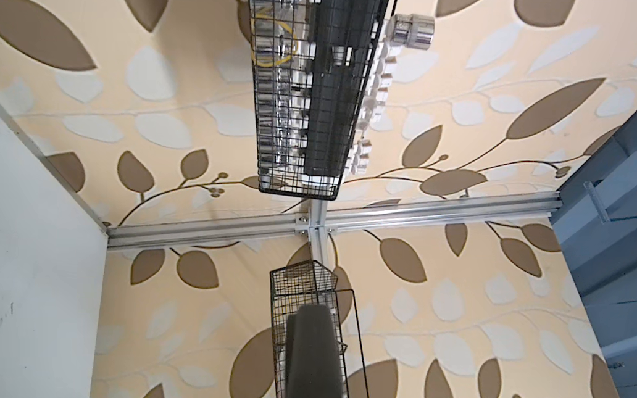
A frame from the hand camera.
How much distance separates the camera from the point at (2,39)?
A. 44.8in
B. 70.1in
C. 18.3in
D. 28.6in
C. 18.3in
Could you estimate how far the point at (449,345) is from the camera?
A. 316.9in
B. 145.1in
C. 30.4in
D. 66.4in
C. 30.4in
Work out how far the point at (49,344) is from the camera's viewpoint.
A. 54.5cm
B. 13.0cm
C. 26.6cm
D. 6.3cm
A. 54.5cm
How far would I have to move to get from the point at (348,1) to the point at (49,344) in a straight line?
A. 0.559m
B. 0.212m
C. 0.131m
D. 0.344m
A. 0.559m
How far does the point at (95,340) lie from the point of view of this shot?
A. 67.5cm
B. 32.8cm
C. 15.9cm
A. 67.5cm
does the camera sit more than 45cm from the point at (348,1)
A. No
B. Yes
A. No
